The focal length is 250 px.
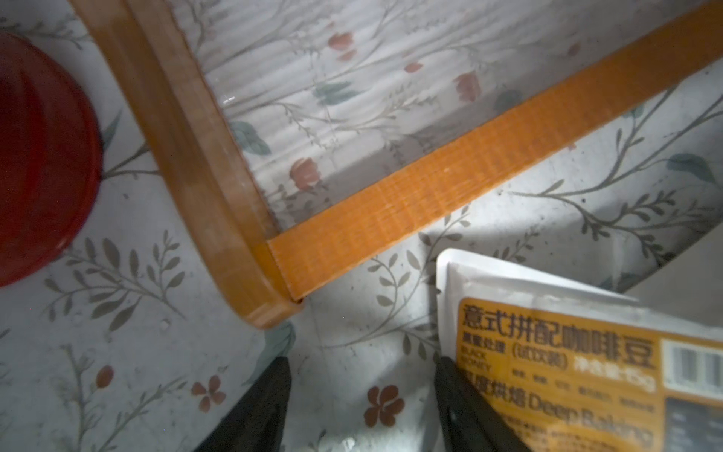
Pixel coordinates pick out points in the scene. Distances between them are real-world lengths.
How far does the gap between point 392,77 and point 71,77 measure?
0.410ft

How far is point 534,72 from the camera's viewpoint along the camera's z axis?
0.364 feet

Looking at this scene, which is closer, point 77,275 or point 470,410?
point 470,410

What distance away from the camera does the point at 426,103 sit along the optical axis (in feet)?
0.351

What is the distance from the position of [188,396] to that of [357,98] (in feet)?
0.422

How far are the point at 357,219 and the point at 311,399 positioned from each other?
7.2 centimetres

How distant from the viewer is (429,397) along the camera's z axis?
0.341ft

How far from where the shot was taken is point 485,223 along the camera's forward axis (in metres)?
0.108

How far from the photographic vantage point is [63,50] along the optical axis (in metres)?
0.098

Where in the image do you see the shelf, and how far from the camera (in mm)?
(391,203), 81 mm

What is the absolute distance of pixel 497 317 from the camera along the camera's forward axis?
0.085 metres

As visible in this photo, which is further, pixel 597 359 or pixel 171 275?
pixel 171 275

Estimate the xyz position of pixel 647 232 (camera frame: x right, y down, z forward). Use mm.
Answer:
(128, 3, 113)

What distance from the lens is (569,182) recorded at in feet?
0.363

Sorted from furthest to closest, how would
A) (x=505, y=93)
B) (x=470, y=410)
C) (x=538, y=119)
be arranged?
(x=505, y=93), (x=538, y=119), (x=470, y=410)

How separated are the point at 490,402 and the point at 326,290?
0.214 feet

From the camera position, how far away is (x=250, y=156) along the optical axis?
0.332 feet

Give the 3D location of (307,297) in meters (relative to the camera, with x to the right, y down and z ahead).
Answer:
(-0.021, 0.027, 0.102)
